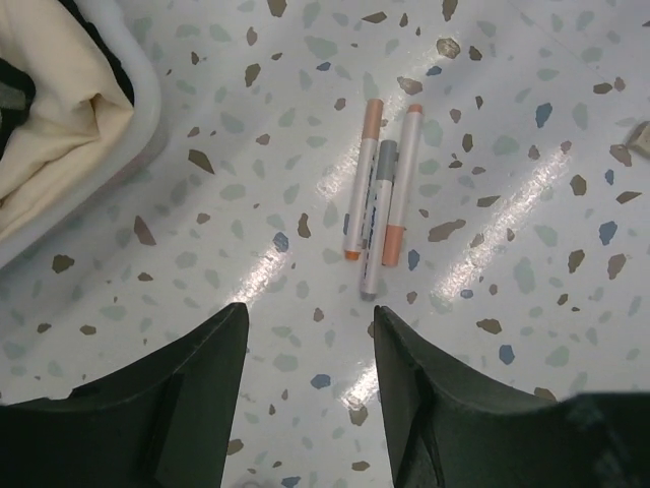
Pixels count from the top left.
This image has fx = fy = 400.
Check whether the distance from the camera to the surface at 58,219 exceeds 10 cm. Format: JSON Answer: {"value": true}
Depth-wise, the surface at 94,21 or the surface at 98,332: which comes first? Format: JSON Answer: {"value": "surface at 94,21"}
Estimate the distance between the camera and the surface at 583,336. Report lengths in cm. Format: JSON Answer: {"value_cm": 30.5}
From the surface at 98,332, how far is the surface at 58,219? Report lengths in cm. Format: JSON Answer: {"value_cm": 14.5}
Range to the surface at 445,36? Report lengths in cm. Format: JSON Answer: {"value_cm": 30.3}
